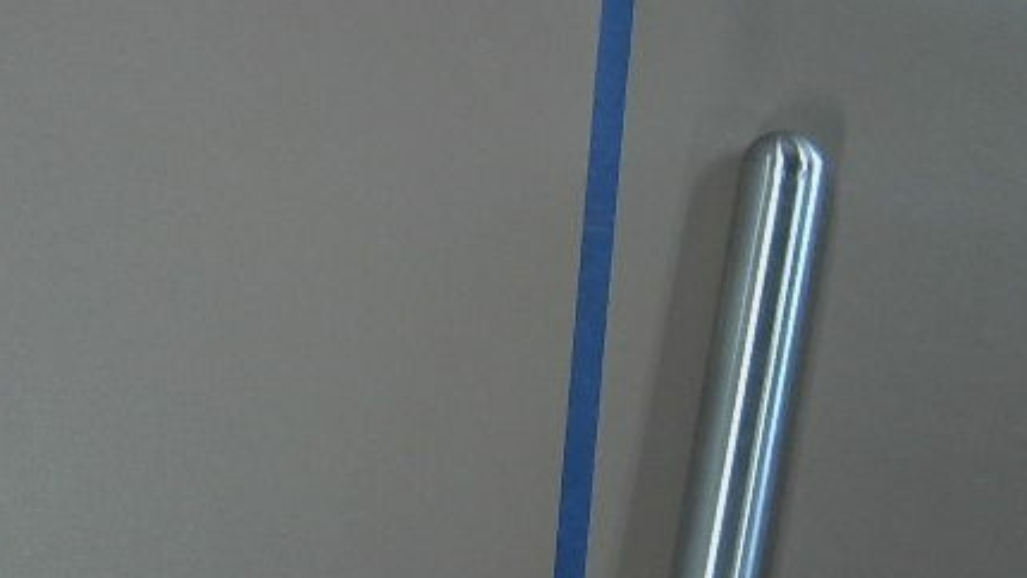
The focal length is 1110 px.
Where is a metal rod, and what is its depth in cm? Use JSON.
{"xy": [741, 395], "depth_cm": 33.9}
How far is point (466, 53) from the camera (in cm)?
33.9
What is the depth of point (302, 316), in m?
0.34
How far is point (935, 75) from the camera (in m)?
0.34
